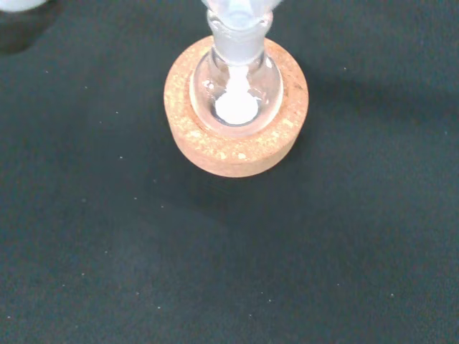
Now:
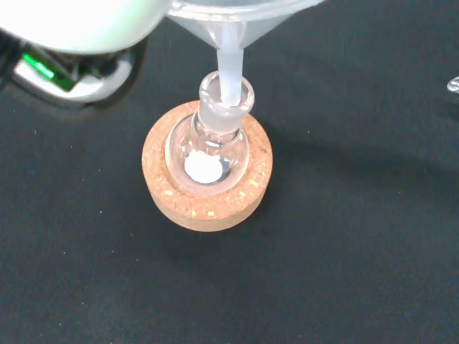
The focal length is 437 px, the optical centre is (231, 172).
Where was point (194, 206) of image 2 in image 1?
[223, 148]
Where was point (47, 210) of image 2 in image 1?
[64, 155]
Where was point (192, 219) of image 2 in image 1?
[221, 163]
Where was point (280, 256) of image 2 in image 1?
[314, 203]
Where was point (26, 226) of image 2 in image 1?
[42, 172]
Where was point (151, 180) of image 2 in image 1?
[175, 121]
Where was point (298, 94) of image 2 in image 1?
[333, 26]
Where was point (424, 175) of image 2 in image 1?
out of view
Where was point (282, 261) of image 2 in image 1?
[318, 208]
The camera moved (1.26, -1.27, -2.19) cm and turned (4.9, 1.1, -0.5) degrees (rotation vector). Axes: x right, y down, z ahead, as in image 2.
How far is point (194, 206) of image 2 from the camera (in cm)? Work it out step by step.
Match in image 1: (223, 148)
Lens distortion: small
Corrected for the turn = (223, 148) rotated by (-4.9, -1.1, 0.5) degrees = (215, 185)
Parallax in x = 215 - 194 = 21 px
Pixels from centre = 215 - 231 = -16 px
Depth = (focal length · move right - pixels from centre · move ahead) / parallax = (437 · 1.26 - (-16) · (-2.19)) / 21 = (550.62 - 35.04) / 21 = 515.58 / 21 = 24.6 cm
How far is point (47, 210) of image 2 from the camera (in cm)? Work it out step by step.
Match in image 1: (64, 155)
Lens distortion: small
Corrected for the turn = (64, 155) rotated by (-4.9, -1.1, 0.5) degrees = (54, 191)
Parallax in y = 191 - 210 = -19 px
Pixels from centre = 191 - 172 = 19 px
Depth = (focal length · move down - pixels from centre · move ahead) / parallax = (437 · (-1.27) - 19 · (-2.19)) / (-19) = (-554.99 - (-41.61)) / (-19) = -513.38 / (-19) = 27.0 cm
